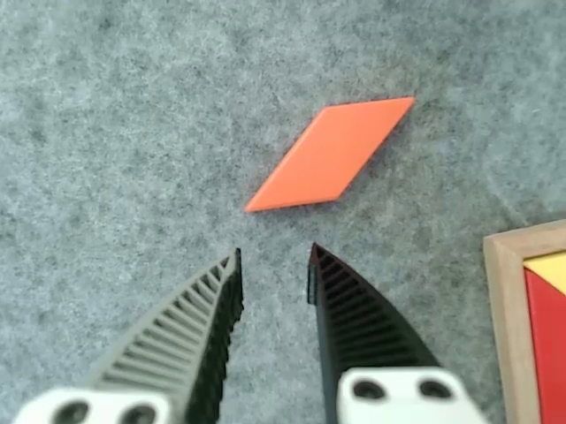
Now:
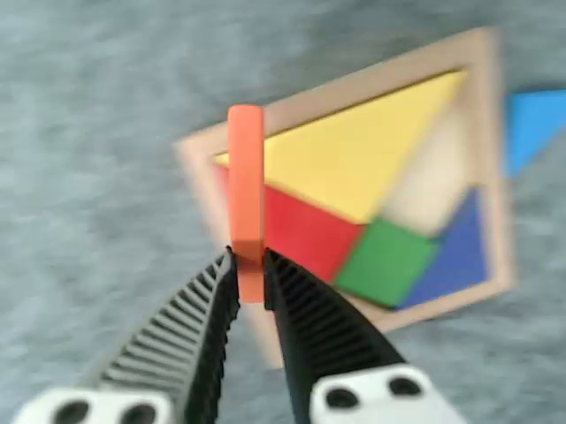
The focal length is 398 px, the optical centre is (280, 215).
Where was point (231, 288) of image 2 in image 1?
on the gripper
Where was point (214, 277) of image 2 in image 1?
on the gripper
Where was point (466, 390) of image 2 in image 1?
out of view
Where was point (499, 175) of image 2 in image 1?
out of view
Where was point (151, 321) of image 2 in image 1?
on the gripper
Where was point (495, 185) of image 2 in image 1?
out of view
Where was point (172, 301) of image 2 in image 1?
on the gripper
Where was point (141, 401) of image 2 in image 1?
on the gripper
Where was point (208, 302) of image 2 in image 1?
on the gripper
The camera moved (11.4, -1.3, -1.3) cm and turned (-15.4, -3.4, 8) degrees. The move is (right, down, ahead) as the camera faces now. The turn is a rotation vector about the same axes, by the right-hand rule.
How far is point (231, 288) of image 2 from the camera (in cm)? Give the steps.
Same point in image 1: it moves with the camera, so can't triangulate
Depth by eye ≈ 11.8 cm
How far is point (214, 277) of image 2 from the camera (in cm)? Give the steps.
Same point in image 1: it moves with the camera, so can't triangulate
Depth by eye ≈ 11.9 cm
